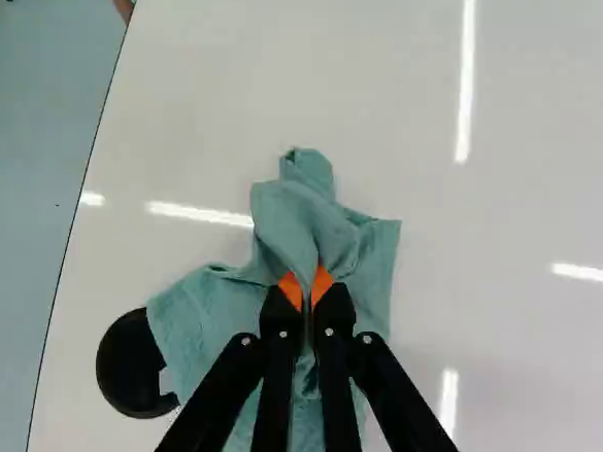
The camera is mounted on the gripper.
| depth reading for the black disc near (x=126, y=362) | 198 mm |
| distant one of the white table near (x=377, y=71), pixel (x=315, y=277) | the white table near (x=377, y=71) |
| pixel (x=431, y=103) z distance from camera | 242 mm |
